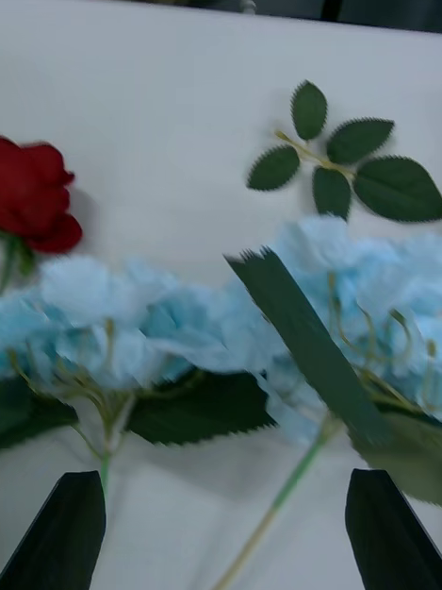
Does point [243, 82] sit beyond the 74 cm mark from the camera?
Nope
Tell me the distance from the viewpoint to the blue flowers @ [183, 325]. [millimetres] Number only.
199
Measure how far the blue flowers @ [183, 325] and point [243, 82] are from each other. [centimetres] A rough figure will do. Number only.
24
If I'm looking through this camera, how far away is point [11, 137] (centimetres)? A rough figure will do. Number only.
31
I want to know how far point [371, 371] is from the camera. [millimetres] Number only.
194
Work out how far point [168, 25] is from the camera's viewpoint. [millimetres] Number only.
350
